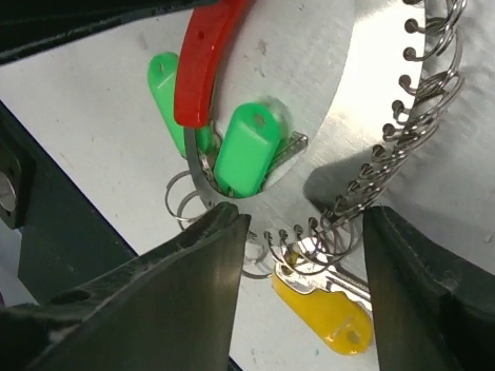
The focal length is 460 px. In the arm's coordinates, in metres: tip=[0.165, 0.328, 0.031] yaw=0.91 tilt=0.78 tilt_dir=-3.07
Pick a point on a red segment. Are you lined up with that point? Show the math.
Red segment: at (217, 30)
Spot straight below the gripper: (331, 192)
Error right in the picture: about -0.051 m
Error up in the picture: about 0.054 m
Picture right, in the arm's axes = (cos(yaw), sin(yaw)) = (cos(0.91), sin(0.91)) = (0.614, 0.790)
Picture up, in the arm's axes = (-sin(yaw), cos(yaw)) = (-0.790, 0.614)
Move = error right * picture right + error up * picture up = -0.051 * (0.614, 0.790) + 0.054 * (-0.790, 0.614) = (-0.074, -0.007) m
Goal = tip + move = (0.165, 0.328) + (-0.074, -0.007) = (0.091, 0.321) m
Distance to move = sqrt((-0.074)^2 + (-0.007)^2) = 0.074 m
Lined up (within 0.02 m)? 0.074 >= 0.02, so no
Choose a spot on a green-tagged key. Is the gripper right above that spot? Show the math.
Green-tagged key: at (249, 149)
Spot straight below the gripper: (331, 192)
Error right in the picture: about -0.036 m
Error up in the picture: about 0.010 m
Picture right, in the arm's axes = (cos(yaw), sin(yaw)) = (cos(0.91), sin(0.91)) = (0.614, 0.790)
Picture up, in the arm's axes = (-sin(yaw), cos(yaw)) = (-0.790, 0.614)
Move = error right * picture right + error up * picture up = -0.036 * (0.614, 0.790) + 0.010 * (-0.790, 0.614) = (-0.030, -0.022) m
Goal = tip + move = (0.165, 0.328) + (-0.030, -0.022) = (0.135, 0.306) m
Distance to move = sqrt((-0.030)^2 + (-0.022)^2) = 0.037 m
Lined up (within 0.02 m)? 0.037 >= 0.02, so no
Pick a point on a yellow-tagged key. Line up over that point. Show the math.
Yellow-tagged key: at (333, 308)
Spot straight below the gripper: (331, 192)
Error right in the picture: about 0.000 m
Error up in the picture: about -0.052 m
Picture right, in the arm's axes = (cos(yaw), sin(yaw)) = (cos(0.91), sin(0.91)) = (0.614, 0.790)
Picture up, in the arm's axes = (-sin(yaw), cos(yaw)) = (-0.790, 0.614)
Move = error right * picture right + error up * picture up = 0.000 * (0.614, 0.790) + (-0.052) * (-0.790, 0.614) = (0.041, -0.032) m
Goal = tip + move = (0.165, 0.328) + (0.041, -0.032) = (0.206, 0.296) m
Distance to move = sqrt(0.041^2 + (-0.032)^2) = 0.052 m
Lined up before moving (within 0.02 m)? 0.052 >= 0.02, so no
